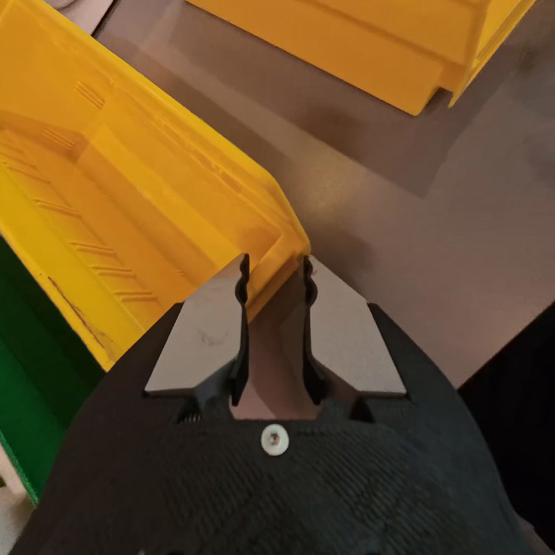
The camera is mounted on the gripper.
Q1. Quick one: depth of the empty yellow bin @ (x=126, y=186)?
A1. 23.2 centimeters

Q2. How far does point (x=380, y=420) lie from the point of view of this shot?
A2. 5.7 centimeters

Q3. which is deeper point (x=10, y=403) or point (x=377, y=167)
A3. Point (x=377, y=167)

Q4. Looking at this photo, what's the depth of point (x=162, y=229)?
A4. 21.8 centimeters

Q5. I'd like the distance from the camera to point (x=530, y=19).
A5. 16.1 centimeters

